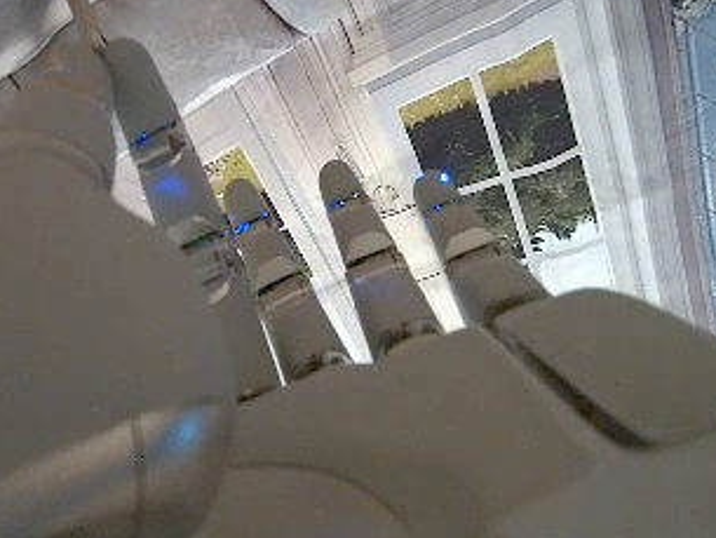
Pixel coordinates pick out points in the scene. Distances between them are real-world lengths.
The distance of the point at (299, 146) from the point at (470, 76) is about 21cm.
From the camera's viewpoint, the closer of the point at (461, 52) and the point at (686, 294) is the point at (461, 52).
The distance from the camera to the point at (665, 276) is 78cm.
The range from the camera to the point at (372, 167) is 66cm.
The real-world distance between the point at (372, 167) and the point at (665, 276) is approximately 41cm.
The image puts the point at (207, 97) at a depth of 59cm.
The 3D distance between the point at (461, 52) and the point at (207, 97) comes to 29cm.
